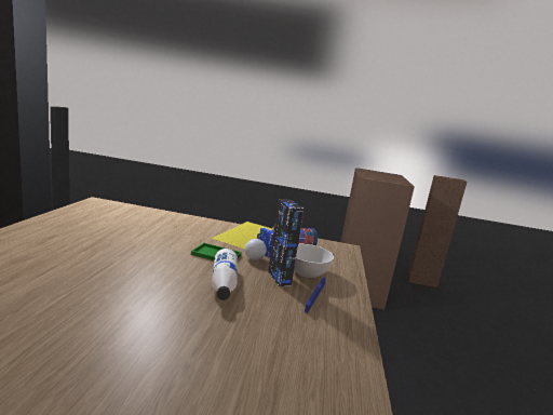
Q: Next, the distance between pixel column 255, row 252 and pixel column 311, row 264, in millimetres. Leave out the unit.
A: 181
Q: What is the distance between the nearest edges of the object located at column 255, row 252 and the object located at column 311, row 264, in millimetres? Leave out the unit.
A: 69
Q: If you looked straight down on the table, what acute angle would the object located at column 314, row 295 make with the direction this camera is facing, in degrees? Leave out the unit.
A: 19
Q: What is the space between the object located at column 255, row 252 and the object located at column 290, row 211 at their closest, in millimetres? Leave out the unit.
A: 54
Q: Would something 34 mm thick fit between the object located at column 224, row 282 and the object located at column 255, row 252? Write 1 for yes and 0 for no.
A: 1
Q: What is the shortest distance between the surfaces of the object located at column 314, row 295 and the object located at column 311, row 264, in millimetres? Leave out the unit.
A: 15
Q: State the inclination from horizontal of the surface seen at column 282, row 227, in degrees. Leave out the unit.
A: 89
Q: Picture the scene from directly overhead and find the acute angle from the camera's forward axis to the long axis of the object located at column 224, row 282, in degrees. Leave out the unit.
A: 8
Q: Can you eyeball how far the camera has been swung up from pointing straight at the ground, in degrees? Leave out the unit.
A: 75
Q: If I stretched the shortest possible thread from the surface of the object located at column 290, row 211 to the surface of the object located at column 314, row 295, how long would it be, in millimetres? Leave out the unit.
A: 71
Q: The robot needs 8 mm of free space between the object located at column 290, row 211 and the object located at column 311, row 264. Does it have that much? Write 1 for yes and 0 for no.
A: 1
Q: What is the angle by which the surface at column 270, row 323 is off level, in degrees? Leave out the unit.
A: 0
